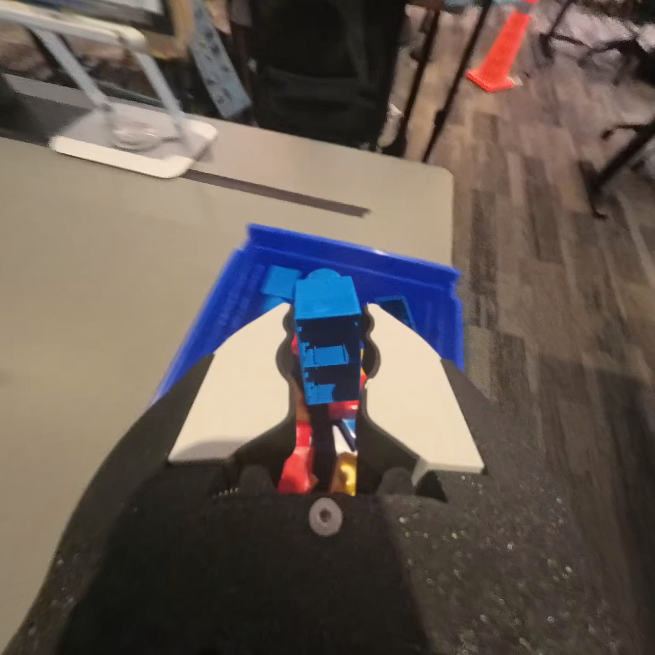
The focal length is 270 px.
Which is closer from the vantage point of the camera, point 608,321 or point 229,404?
point 229,404

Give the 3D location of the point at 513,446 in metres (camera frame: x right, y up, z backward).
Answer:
(0.045, -0.029, -0.066)

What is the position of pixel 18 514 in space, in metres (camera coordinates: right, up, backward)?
(-0.263, -0.159, -0.234)

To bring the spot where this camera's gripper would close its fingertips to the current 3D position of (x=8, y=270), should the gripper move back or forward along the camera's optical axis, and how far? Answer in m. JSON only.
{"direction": "forward", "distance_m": 0.198}

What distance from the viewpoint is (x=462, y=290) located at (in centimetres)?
131.1

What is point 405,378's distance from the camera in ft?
0.279

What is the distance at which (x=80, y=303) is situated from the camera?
0.329 meters

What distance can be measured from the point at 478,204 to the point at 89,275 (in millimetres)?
1856

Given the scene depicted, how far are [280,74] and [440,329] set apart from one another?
45.09 inches

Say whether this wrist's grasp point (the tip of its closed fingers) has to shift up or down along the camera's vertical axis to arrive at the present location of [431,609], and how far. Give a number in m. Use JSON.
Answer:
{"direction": "down", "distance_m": 0.050}

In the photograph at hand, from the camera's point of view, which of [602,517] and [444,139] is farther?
[444,139]

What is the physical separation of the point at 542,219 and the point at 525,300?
2.127ft

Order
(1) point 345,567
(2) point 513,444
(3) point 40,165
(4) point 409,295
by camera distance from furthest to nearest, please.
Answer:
(3) point 40,165 → (4) point 409,295 → (2) point 513,444 → (1) point 345,567

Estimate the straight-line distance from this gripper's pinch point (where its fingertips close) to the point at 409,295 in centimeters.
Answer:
18.4

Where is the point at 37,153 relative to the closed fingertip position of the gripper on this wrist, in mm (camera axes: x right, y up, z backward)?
(-469, 272, -301)

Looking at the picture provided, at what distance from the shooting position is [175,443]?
0.065 metres

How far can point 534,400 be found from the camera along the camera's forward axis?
3.573 ft

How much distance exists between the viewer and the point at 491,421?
72mm

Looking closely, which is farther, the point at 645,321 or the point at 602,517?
the point at 645,321

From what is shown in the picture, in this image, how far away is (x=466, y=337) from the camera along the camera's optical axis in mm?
1195

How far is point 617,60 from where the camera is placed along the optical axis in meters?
2.853

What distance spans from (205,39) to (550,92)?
2.833 metres

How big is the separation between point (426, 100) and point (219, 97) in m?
1.608

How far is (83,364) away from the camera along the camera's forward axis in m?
0.296

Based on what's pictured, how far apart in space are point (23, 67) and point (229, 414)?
338.6 centimetres

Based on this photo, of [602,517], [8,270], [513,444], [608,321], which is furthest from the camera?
[608,321]

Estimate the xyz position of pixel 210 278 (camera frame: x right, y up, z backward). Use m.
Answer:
(-0.153, 0.065, -0.361)
